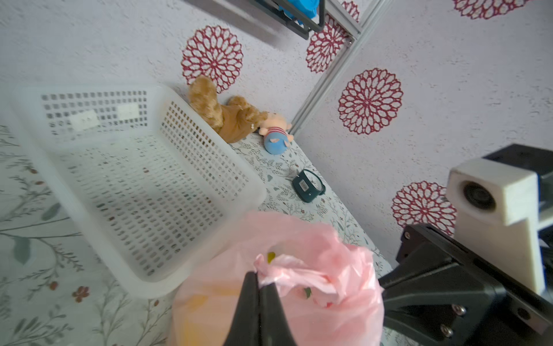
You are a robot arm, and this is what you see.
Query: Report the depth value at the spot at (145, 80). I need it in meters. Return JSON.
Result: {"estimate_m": 0.442}
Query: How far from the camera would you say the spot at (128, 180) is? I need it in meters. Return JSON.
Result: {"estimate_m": 0.360}
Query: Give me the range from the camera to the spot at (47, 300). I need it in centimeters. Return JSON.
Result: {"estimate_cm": 22.8}
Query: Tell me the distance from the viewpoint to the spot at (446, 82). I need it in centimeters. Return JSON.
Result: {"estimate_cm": 52.5}
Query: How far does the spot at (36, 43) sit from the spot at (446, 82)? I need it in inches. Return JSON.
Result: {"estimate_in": 35.3}
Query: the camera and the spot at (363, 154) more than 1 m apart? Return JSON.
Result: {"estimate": false}
